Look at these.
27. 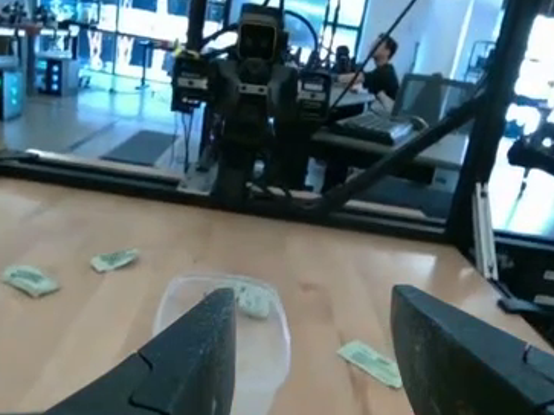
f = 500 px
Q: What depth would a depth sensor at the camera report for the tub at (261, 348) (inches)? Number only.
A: 16.6
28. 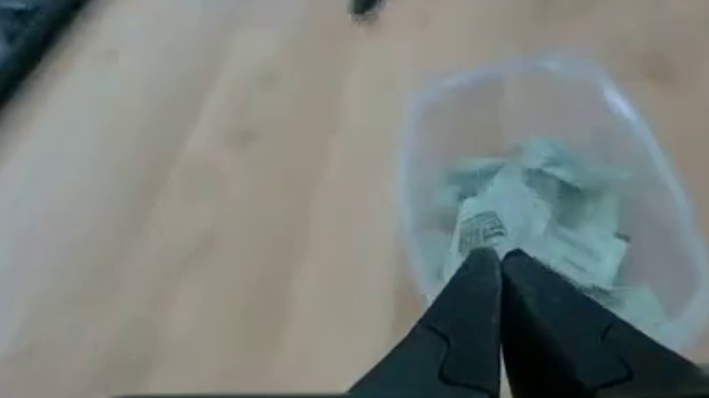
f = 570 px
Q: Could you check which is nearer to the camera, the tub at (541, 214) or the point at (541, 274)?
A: point at (541, 274)
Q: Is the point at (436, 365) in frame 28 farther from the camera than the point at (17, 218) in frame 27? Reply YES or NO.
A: NO
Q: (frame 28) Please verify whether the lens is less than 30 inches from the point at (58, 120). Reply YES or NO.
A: YES
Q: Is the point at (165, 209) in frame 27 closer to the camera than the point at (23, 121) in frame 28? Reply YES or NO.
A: NO
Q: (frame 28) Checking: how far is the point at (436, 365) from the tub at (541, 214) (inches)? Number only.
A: 7.4
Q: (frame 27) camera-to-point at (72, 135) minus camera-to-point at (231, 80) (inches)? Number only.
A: 143.4
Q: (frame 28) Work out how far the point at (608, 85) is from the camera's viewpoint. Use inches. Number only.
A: 11.5
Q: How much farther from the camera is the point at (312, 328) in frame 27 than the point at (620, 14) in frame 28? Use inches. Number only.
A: 5.7
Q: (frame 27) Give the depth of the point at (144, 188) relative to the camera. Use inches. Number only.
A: 29.7
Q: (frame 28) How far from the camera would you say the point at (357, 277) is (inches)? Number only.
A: 10.5
